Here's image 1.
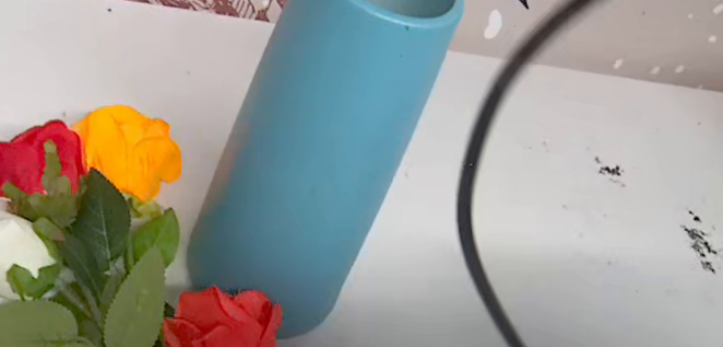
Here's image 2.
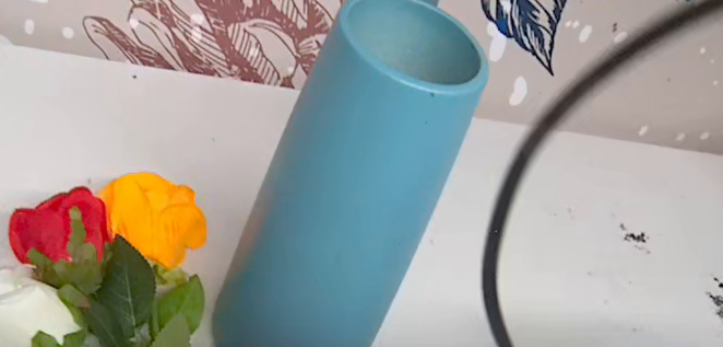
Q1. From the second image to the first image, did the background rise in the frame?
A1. yes

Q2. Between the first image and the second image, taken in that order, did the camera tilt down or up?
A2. up

